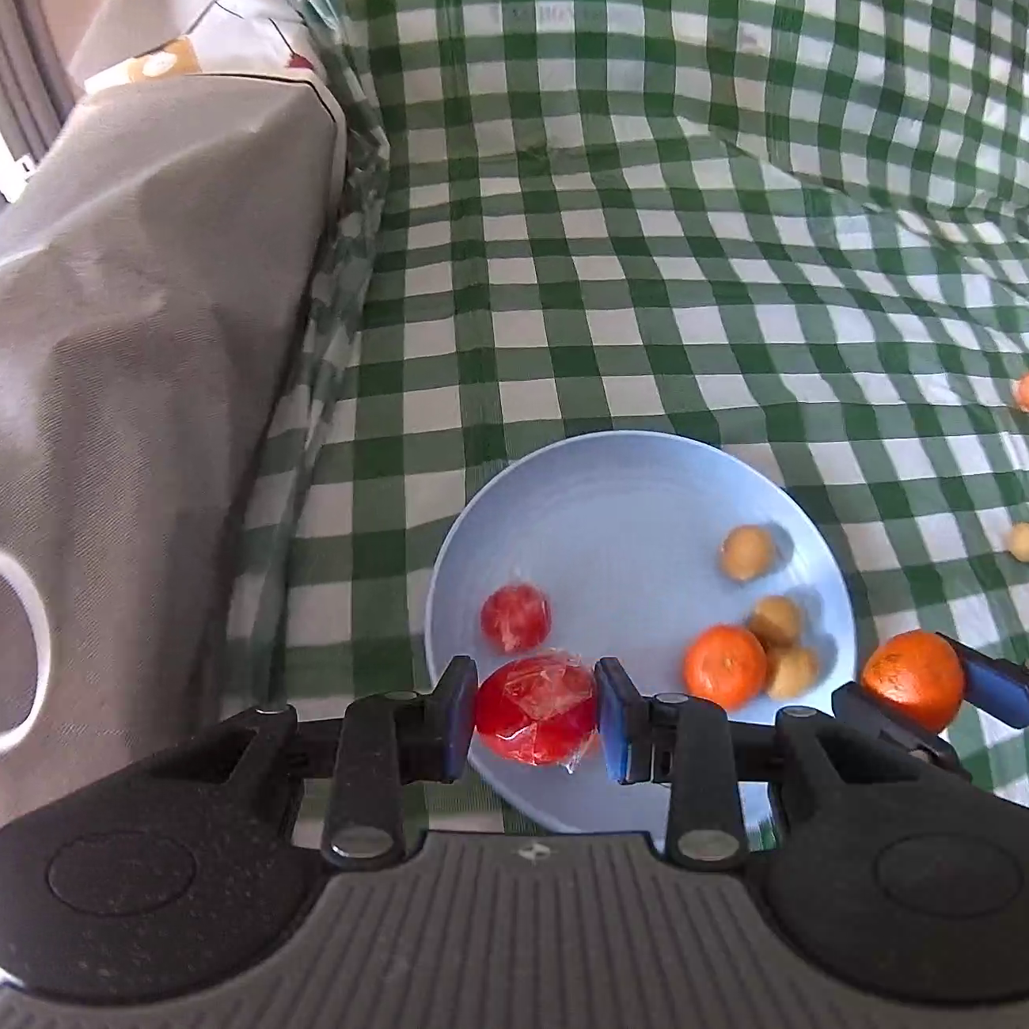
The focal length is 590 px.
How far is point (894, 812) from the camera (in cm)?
5.8
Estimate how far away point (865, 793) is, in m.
0.063
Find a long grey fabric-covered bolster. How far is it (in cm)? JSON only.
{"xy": [104, 358], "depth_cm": 17.2}
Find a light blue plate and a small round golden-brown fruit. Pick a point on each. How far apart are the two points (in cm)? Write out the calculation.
Light blue plate: at (615, 523), depth: about 28.6 cm
Small round golden-brown fruit: at (746, 552), depth: about 26.7 cm
Gap in the image plane: about 6.3 cm
Depth gap = 28.6 - 26.7 = 1.9 cm
Straight-line distance = sqrt(gap in the image plane^2 + depth gap^2) = sqrt(6.3^2 + 1.9^2) = 6.6 cm
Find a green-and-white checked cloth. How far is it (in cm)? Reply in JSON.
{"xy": [799, 237], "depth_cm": 41.8}
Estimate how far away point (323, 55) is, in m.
0.322
